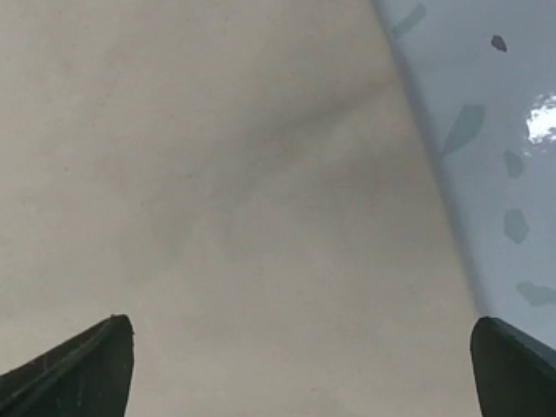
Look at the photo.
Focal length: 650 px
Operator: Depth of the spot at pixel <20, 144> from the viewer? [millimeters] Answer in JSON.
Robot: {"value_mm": 216}
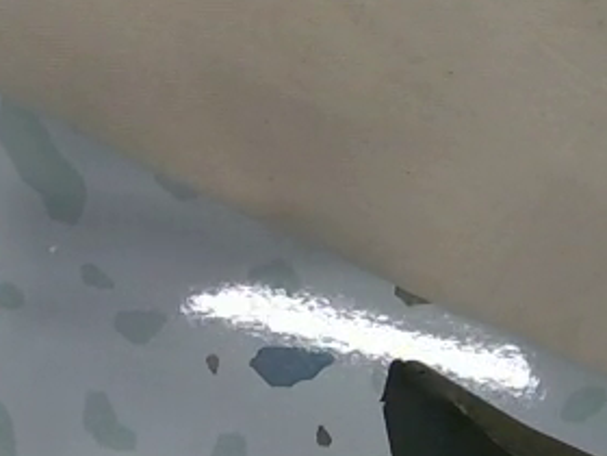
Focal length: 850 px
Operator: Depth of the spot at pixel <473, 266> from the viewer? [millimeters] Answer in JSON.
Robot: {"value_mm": 206}
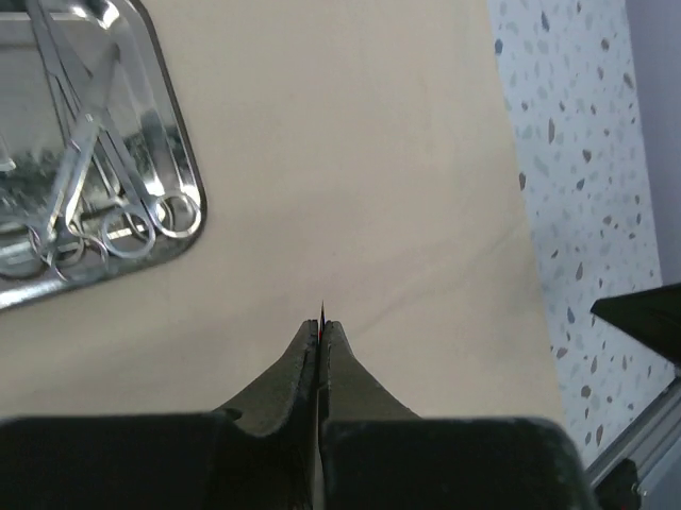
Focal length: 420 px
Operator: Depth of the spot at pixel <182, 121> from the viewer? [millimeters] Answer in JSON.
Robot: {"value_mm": 246}
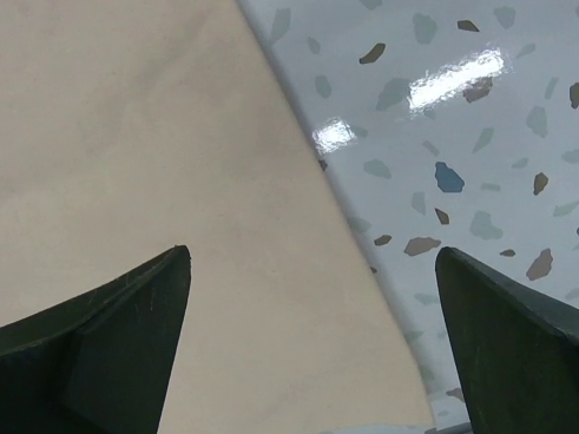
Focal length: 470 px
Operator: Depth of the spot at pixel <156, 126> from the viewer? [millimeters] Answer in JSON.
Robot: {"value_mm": 244}
